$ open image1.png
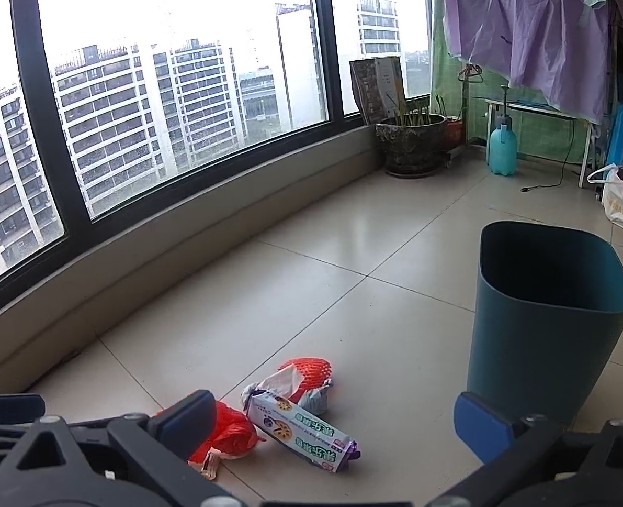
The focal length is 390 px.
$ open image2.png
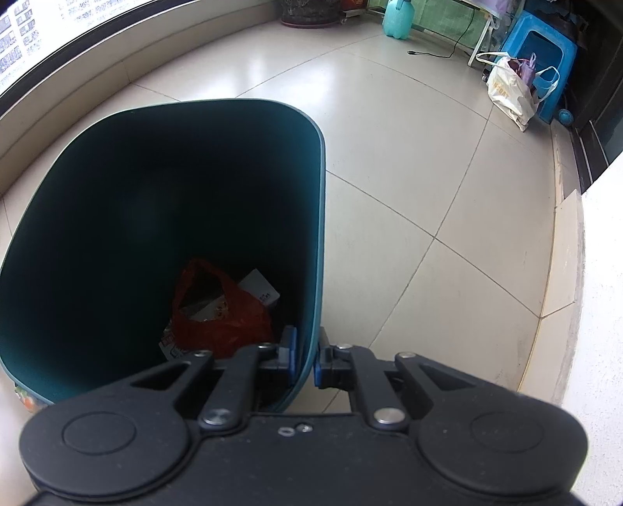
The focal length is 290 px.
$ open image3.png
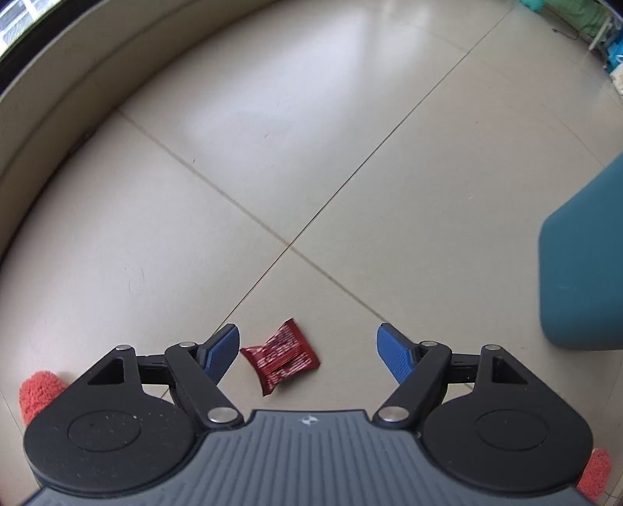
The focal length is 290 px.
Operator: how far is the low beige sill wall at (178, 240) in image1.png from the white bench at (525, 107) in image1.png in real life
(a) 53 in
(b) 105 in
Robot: (a)
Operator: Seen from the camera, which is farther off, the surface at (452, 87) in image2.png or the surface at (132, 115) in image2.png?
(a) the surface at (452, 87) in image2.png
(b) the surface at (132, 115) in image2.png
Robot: (a)
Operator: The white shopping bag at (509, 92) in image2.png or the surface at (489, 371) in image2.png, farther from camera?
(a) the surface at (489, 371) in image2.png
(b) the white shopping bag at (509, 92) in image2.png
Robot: (b)
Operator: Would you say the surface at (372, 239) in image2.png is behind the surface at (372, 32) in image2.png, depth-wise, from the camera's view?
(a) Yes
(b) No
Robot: (b)
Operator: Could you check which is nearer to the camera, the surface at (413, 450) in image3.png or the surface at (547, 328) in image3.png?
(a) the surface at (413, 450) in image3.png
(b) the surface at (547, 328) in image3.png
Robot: (a)
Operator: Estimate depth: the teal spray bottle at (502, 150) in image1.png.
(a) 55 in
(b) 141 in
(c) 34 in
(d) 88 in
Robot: (a)
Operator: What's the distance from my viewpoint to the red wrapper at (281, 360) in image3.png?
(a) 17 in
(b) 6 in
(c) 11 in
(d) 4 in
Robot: (c)
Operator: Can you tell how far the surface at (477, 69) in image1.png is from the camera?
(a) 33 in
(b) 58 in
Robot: (b)
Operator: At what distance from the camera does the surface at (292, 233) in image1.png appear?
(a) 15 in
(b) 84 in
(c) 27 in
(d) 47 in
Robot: (d)
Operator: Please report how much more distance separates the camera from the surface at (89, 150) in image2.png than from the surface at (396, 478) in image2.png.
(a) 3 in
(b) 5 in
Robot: (b)
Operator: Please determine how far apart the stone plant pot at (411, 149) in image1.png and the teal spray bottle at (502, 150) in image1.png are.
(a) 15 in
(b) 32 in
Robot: (a)
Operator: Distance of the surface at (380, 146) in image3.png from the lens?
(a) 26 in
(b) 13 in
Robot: (b)
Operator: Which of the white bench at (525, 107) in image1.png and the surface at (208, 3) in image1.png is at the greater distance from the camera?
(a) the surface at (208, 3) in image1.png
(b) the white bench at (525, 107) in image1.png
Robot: (b)
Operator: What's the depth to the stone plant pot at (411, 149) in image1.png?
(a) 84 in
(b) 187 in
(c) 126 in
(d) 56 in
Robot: (d)
